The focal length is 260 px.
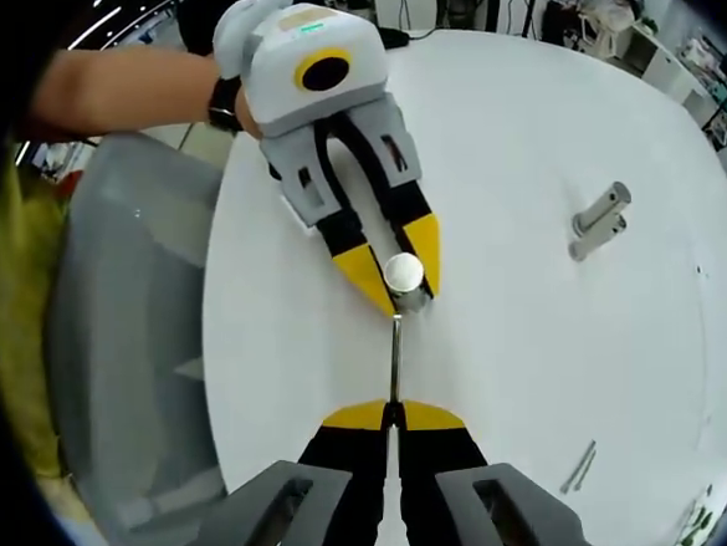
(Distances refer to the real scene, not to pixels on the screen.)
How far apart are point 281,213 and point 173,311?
153 mm

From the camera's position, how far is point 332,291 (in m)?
0.197

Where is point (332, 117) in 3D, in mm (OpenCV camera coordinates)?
(-21, -97, 144)

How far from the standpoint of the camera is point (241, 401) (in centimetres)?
18.6

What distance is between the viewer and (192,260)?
249 millimetres

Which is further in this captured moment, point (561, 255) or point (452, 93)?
point (452, 93)

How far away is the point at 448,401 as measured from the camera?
15.8 cm

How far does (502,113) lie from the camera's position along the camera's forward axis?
8.63 inches

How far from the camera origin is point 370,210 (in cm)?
21.0

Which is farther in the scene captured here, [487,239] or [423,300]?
[487,239]

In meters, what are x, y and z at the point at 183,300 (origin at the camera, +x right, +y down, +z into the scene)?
(-0.193, 0.026, 0.232)

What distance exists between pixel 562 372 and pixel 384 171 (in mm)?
189

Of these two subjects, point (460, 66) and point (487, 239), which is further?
point (460, 66)

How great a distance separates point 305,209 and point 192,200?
0.206 m

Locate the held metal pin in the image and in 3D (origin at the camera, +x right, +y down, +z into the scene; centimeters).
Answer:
(405, 275), at (2.0, 0.1, 12.4)

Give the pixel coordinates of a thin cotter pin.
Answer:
[395,355]

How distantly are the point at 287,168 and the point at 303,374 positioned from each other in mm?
142

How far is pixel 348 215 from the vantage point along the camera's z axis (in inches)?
5.62

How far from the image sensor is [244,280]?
0.216 metres
